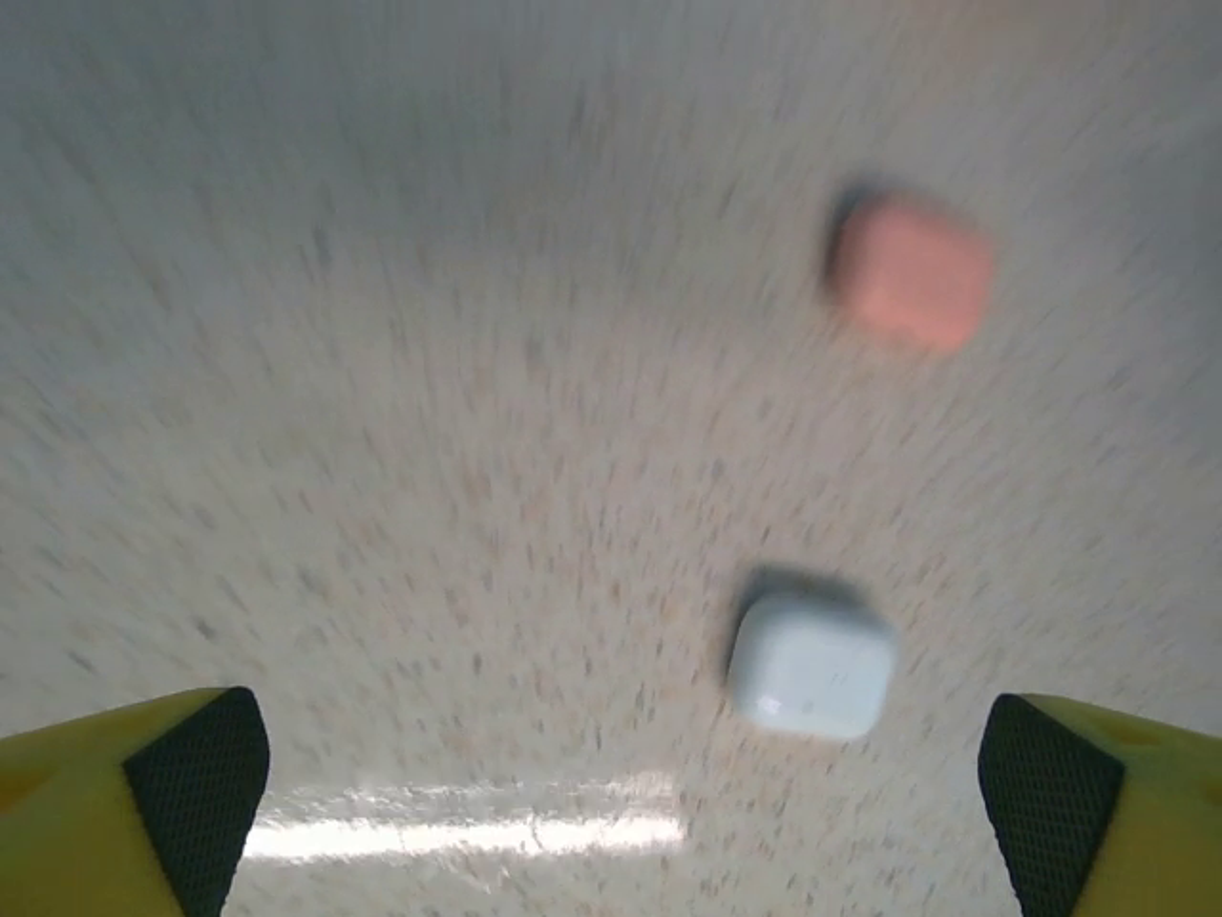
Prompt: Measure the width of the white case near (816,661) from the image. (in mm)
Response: It measures about 55 mm.

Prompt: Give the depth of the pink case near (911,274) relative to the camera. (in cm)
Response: About 24.6 cm from the camera.

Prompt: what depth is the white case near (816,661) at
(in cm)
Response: About 23.9 cm.

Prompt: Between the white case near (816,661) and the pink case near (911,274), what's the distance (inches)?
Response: Just about 5.2 in.

